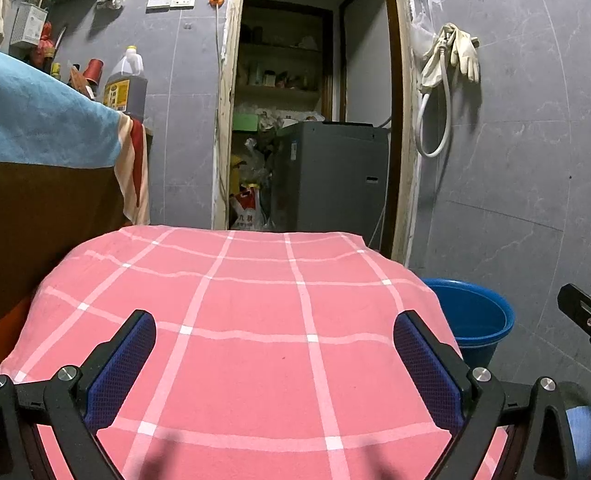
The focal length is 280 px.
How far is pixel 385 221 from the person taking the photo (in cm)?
118.4

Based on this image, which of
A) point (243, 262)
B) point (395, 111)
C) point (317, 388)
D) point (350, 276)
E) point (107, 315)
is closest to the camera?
point (317, 388)

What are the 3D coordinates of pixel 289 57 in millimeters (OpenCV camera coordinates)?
(-18, -1455, 1926)

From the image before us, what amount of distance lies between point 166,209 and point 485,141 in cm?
107.9

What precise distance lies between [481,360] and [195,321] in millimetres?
424

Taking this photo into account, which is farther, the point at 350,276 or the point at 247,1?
the point at 247,1

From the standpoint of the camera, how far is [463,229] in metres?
0.893

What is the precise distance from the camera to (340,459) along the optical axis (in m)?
0.117

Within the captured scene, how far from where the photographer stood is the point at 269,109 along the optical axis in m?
2.007

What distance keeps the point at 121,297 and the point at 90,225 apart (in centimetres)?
26.9

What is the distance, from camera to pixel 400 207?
42.37 inches

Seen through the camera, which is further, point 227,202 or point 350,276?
point 227,202

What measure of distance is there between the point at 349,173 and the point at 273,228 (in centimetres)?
61.8

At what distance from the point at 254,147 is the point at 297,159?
2.011 feet

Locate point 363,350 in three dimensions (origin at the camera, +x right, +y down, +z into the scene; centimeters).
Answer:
(5.7, 9.0, 21.4)

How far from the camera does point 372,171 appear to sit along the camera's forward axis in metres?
1.383

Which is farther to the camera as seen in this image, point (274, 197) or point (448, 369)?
point (274, 197)

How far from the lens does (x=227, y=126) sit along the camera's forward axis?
825mm

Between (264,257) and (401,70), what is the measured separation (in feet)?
3.320

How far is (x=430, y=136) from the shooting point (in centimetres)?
96.9

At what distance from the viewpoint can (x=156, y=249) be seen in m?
0.374

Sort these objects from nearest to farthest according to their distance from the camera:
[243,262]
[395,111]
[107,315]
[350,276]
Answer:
[107,315]
[350,276]
[243,262]
[395,111]

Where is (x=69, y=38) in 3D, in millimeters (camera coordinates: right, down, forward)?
(-780, -715, 556)
